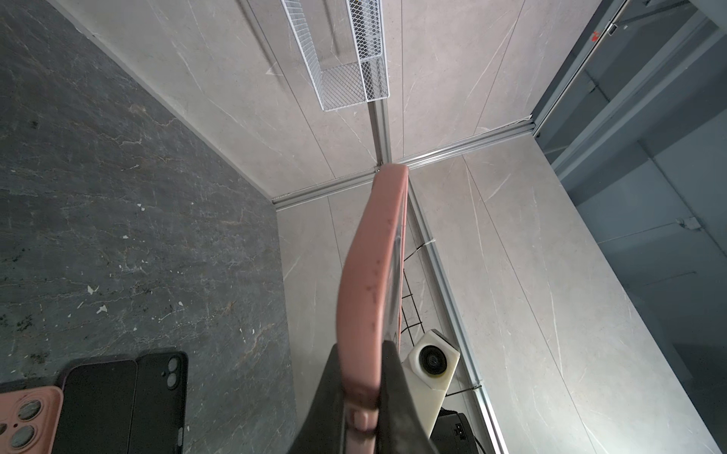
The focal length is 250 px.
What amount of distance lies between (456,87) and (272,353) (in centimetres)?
78.5

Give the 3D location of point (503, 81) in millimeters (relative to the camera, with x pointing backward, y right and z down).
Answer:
(-696, 384, -348)

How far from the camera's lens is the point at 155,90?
462mm

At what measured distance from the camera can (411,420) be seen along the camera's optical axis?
6.3cm

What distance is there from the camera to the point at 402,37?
0.516 meters

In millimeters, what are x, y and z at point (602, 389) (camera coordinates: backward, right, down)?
(-612, 577, 389)

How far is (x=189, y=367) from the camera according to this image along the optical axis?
381mm

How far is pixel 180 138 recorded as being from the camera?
0.494 meters

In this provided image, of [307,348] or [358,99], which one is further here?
[307,348]

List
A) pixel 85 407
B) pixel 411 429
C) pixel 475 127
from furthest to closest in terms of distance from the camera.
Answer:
pixel 475 127
pixel 85 407
pixel 411 429

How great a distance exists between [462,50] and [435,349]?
2.009ft

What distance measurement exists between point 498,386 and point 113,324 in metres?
0.784

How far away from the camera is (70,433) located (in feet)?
0.772

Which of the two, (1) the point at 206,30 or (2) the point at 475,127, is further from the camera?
(2) the point at 475,127

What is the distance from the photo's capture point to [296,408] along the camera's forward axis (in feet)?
2.334

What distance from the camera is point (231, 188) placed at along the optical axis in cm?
62.9

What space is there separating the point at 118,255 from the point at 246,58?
372 mm

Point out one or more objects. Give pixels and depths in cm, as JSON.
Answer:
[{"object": "pink phone case", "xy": [373, 255], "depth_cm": 7.1}]
